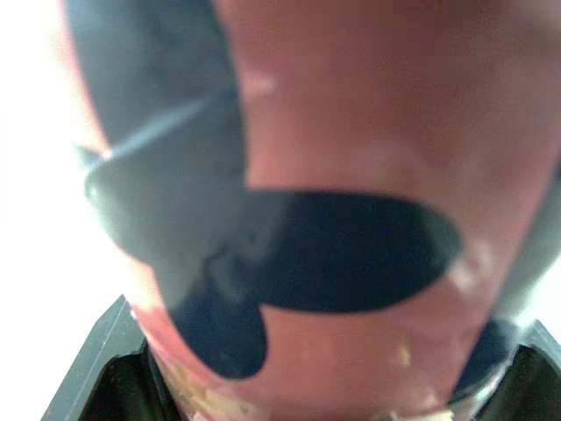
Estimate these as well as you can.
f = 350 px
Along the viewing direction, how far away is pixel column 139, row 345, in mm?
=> roughly 63 millimeters
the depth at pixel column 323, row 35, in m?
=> roughly 0.041 meters
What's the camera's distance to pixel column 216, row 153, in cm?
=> roughly 4.8 centimeters
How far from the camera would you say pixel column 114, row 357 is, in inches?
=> roughly 2.4 inches
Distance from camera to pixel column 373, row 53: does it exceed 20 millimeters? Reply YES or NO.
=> YES
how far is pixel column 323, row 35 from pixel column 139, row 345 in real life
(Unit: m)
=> roughly 0.059 meters
